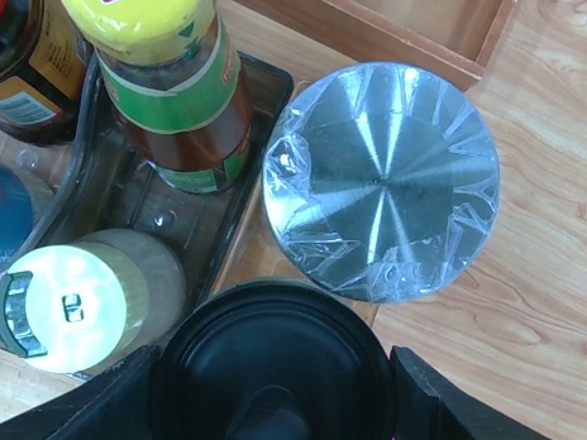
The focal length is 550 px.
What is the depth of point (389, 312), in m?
0.316
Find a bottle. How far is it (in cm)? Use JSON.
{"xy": [154, 32], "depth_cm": 11.3}
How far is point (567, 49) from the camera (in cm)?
31.3
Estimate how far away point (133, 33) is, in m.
0.113
